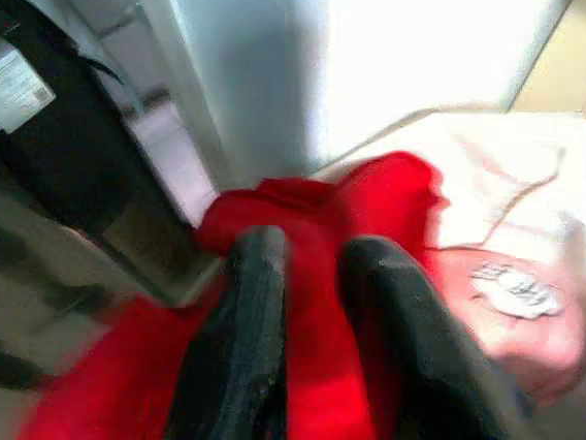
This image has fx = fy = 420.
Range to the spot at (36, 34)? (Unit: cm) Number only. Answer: 30.6
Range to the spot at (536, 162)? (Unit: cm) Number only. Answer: 26.2
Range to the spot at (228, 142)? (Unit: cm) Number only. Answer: 34.9
